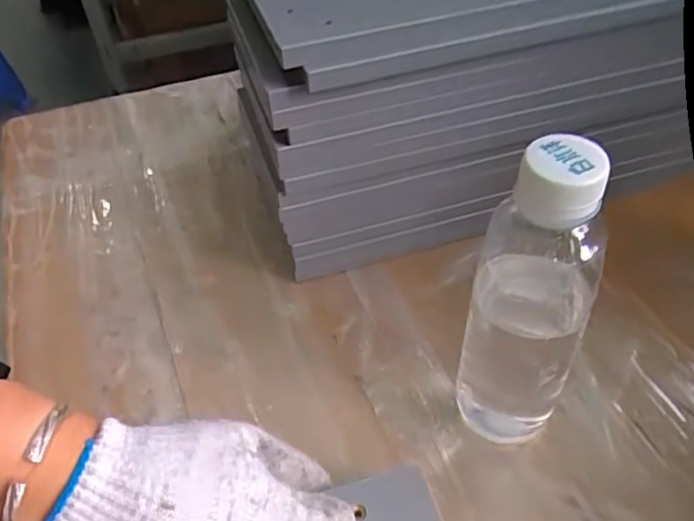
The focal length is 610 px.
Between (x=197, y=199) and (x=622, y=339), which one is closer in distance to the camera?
(x=622, y=339)

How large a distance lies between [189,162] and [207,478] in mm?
332

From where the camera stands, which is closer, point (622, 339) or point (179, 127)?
point (622, 339)

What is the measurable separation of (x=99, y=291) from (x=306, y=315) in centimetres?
15.1

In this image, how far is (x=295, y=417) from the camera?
14.40 inches

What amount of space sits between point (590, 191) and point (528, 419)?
15.7 cm

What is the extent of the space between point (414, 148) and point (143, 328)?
0.215m

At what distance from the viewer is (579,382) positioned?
37.0 centimetres

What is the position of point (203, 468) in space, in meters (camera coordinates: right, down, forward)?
(-0.061, 0.088, 0.258)

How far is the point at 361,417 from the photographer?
36.4 cm

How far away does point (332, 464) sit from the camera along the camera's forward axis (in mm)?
346

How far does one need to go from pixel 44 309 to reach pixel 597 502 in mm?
370

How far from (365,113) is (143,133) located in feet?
1.007

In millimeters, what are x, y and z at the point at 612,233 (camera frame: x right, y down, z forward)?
(214, -22, 491)

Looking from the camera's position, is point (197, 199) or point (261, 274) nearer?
point (261, 274)

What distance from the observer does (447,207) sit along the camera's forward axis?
1.404 ft

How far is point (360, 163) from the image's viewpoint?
1.216 feet

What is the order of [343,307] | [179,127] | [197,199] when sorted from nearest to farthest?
[343,307] → [197,199] → [179,127]

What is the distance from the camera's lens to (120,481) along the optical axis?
0.815ft

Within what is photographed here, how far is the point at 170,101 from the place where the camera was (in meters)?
0.600

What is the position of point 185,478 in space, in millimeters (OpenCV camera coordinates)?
(-67, 91, 254)

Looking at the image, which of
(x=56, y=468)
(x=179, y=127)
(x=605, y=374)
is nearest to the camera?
(x=56, y=468)

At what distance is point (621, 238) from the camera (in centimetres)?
49.0
